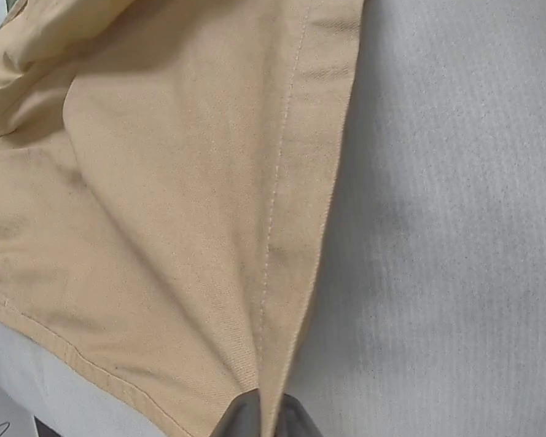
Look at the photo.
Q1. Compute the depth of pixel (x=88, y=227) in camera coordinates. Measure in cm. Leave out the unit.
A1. 18.1

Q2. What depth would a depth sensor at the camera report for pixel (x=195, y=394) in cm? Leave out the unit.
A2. 13.3

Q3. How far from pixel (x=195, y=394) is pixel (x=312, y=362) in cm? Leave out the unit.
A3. 5.8

